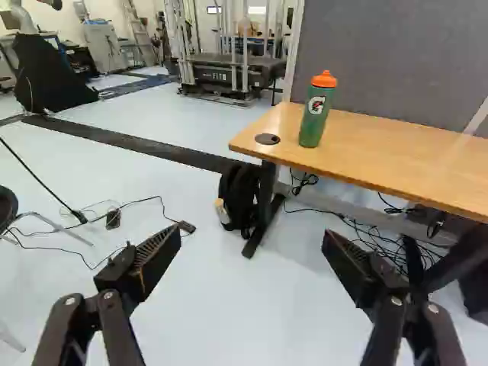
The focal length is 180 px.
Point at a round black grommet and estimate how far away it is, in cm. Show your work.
Position in the image: (267, 139)
Edges: (255, 139), (280, 139)
Size in the image = 280 - 255 = 25 px
True size ≈ 9.3 cm
Depth = focal length × true size / size in the image = 180 × 9.3 / 25 = 67.0 cm
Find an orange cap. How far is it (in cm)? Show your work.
Position in the image: (324, 80)
Edges: (312, 78), (335, 78)
Size in the image = 335 - 312 = 23 px
True size ≈ 6.4 cm
Depth = focal length × true size / size in the image = 180 × 6.4 / 23 = 50.1 cm
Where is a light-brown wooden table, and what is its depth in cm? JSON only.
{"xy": [381, 146], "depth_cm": 65.4}
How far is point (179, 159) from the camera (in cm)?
184.6
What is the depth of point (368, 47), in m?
0.789
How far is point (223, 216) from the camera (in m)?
1.141
